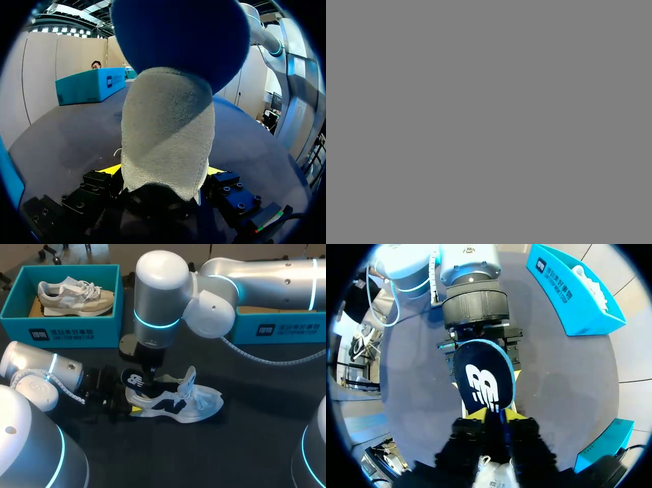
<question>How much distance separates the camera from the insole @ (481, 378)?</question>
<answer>Approx. 9.2 cm</answer>
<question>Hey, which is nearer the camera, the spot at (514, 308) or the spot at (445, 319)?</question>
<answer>The spot at (445, 319)</answer>
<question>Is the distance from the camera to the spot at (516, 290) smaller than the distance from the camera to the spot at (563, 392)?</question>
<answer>No</answer>
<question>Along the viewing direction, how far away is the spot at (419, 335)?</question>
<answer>Approx. 23.3 cm</answer>
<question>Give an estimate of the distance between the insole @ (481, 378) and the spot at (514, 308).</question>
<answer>Approx. 24.1 cm</answer>
